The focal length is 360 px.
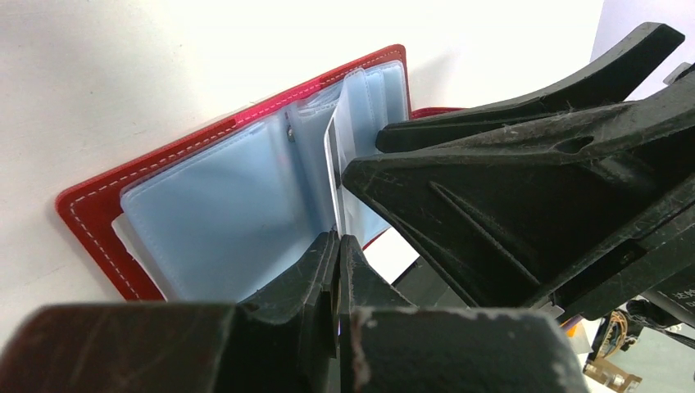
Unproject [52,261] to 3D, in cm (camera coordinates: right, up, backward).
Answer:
(-8.4, -1.7, -9.9)

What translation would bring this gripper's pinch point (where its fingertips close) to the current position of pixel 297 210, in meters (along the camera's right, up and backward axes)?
(-0.019, 0.012, -0.007)

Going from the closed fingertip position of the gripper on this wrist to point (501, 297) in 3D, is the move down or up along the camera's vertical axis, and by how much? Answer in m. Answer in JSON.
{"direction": "down", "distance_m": 0.019}

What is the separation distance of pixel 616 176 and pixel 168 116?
134 millimetres

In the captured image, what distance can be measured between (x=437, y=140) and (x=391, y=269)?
0.11 metres

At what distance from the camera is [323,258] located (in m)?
0.11

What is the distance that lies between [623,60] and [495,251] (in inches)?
3.63

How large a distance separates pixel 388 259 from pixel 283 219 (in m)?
0.11

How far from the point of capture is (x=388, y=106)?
0.18 meters

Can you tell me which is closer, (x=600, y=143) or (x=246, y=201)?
(x=600, y=143)

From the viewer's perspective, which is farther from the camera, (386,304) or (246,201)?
(246,201)

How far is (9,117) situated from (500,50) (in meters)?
0.29

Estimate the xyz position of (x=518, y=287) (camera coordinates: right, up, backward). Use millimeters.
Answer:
(59, -31, -125)

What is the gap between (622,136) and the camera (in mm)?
91

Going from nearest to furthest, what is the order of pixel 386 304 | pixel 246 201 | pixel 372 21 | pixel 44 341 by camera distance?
pixel 44 341, pixel 386 304, pixel 246 201, pixel 372 21

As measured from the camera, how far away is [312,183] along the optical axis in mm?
158

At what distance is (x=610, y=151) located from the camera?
0.308 feet

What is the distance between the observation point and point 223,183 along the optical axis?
0.414ft

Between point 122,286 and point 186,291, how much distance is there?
2.0 centimetres

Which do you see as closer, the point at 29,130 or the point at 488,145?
the point at 29,130

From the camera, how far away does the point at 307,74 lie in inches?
5.73

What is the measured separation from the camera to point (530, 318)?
3.3 centimetres

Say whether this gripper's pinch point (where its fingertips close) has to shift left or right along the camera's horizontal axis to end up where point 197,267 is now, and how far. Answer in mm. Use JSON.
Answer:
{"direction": "left", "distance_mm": 51}

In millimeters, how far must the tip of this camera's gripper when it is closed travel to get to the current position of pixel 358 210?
31

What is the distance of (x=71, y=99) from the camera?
0.301 ft

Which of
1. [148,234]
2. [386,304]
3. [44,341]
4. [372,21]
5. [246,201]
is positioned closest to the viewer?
[44,341]

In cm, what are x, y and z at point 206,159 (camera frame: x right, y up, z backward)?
(-4.9, 1.4, -12.0)
